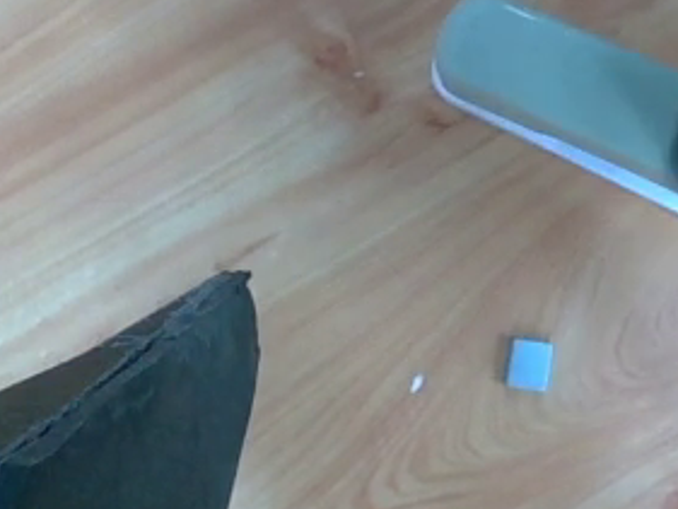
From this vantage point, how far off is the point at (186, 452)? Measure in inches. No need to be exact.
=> 5 in
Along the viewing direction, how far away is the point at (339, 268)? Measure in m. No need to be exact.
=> 0.32 m
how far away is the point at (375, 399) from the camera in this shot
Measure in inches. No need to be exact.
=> 12 in
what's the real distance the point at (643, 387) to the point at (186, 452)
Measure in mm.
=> 223 mm
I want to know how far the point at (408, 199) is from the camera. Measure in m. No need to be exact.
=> 0.32 m
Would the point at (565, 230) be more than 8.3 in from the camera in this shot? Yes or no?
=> Yes
